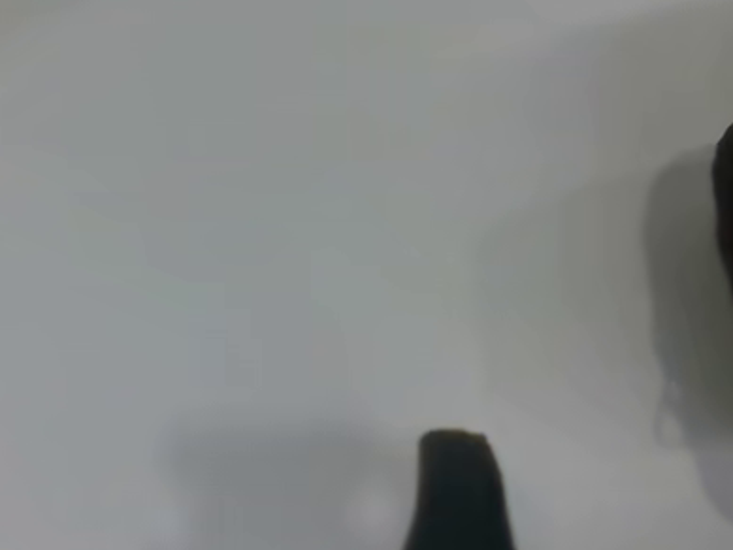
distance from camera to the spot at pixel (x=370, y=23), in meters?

approximately 0.666 m

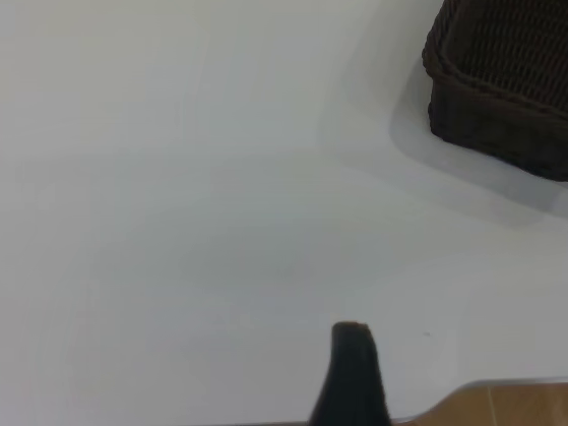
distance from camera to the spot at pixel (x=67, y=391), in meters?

approximately 0.460 m

